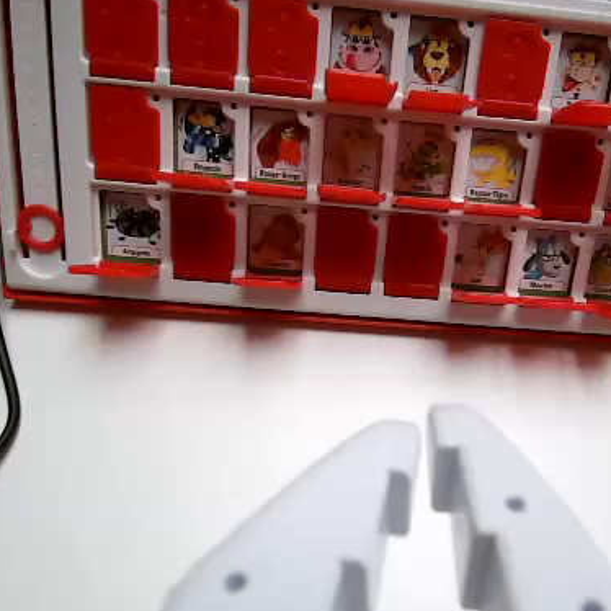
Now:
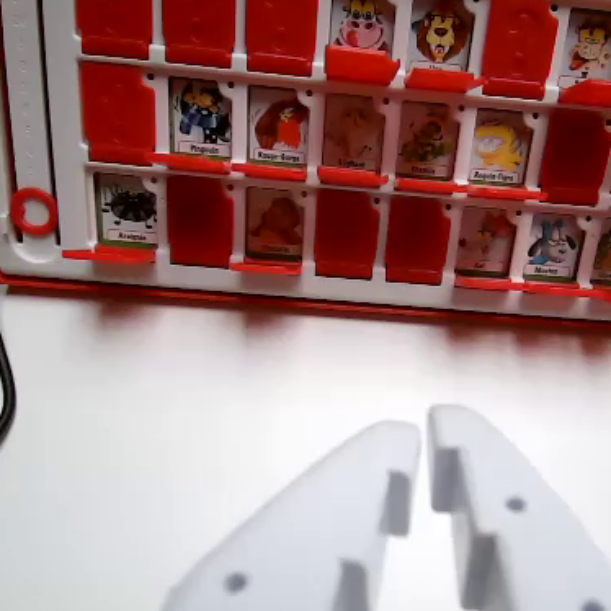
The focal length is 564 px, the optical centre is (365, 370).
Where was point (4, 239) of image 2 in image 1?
[10, 255]
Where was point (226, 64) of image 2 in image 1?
[229, 86]
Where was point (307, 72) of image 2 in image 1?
[308, 94]
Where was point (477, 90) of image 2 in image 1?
[472, 111]
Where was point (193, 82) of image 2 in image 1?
[197, 103]
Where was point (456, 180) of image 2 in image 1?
[452, 198]
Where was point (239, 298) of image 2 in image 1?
[240, 312]
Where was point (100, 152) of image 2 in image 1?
[106, 171]
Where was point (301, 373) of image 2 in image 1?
[301, 385]
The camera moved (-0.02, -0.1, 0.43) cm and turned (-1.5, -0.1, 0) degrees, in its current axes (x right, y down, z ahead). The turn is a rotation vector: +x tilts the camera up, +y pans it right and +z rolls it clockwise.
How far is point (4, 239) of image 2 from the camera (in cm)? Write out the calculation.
Same point in image 1: (10, 255)
Lens distortion: small
Corrected for the turn = (10, 255) rotated by (1.5, 0.1, 0) degrees = (9, 240)
Shift in x = 9 - 4 = 5 px, too small to triangulate
Depth by eye ~ 24.2 cm
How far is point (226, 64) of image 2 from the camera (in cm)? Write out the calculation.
Same point in image 1: (229, 86)
Lens distortion: small
Corrected for the turn = (229, 86) rotated by (1.5, 0.1, 0) degrees = (228, 67)
Shift in y = 67 - 64 = 3 px, too small to triangulate
Depth by eye ~ 22.1 cm
